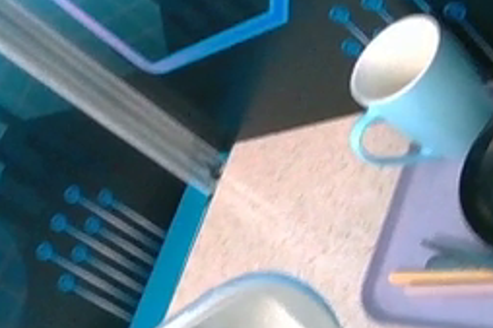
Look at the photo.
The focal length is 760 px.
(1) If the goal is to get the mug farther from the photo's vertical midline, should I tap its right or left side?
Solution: left
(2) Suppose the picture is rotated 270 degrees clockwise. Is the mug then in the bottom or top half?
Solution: top
